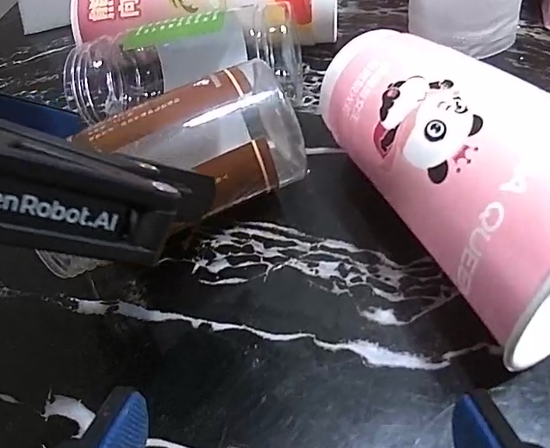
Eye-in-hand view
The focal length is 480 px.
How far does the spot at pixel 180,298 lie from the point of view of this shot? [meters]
0.204 m
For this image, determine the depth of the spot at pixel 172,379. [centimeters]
18.1 cm
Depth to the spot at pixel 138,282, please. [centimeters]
21.3 cm
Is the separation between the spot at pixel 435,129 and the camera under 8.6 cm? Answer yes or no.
No
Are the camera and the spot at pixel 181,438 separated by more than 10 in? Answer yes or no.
No
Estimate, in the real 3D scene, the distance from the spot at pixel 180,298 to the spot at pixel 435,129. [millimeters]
126 mm
